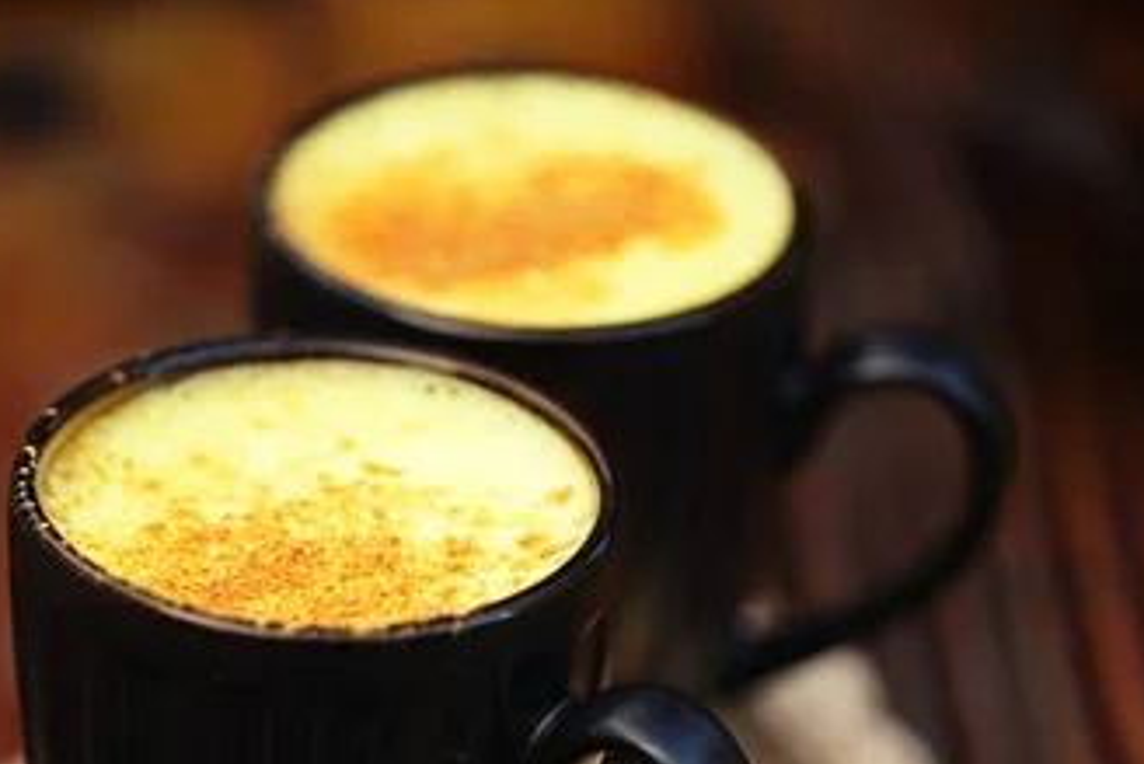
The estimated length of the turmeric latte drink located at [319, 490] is 73 mm.
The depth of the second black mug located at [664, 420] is 576 mm.
